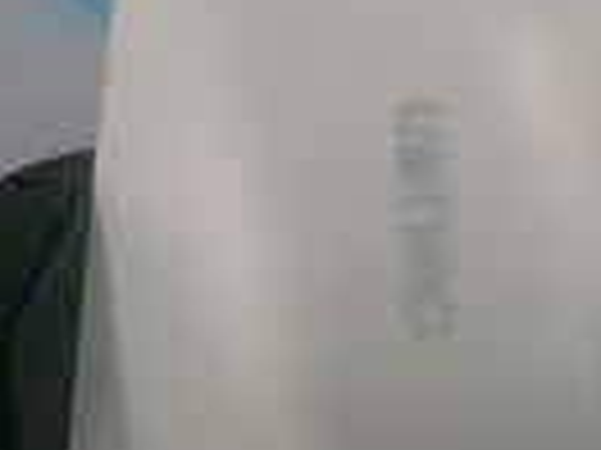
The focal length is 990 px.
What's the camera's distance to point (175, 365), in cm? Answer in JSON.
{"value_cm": 8.6}
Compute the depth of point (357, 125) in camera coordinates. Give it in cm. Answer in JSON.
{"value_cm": 9.1}
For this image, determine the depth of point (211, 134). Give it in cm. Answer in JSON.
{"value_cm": 9.1}
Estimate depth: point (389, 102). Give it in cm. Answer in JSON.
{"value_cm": 9.1}
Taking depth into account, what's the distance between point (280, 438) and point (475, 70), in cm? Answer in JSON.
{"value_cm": 3.8}
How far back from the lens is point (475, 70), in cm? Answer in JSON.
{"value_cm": 9.3}
